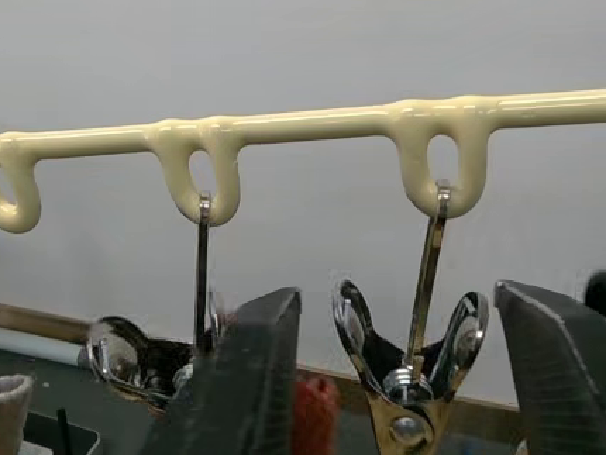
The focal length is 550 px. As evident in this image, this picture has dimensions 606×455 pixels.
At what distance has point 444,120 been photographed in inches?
4.90

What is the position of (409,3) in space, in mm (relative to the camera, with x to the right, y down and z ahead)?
(142, -298, 728)

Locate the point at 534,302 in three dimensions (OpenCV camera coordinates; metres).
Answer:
(0.038, 0.012, 0.087)

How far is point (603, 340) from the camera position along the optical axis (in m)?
0.071

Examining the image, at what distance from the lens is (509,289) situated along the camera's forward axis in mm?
100

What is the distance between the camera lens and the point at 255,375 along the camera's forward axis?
0.070m

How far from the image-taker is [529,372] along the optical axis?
0.283 feet

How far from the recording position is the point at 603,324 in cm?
7.5

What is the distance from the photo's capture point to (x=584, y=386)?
6.5cm

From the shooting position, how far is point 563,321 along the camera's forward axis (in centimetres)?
7.6

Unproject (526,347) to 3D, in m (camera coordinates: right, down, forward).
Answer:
(0.037, 0.020, 0.088)

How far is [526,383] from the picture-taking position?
0.291ft
